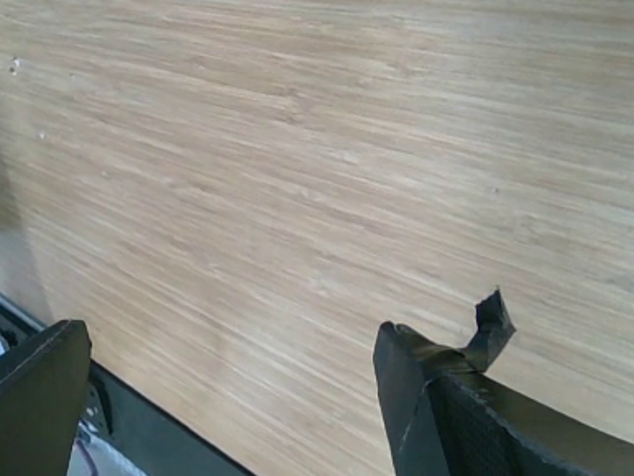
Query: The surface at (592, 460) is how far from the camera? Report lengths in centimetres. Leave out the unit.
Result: 7.5
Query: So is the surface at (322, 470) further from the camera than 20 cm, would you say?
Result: Yes
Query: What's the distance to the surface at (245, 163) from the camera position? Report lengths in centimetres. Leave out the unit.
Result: 30.9
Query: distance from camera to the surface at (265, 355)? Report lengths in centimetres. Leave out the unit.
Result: 37.1
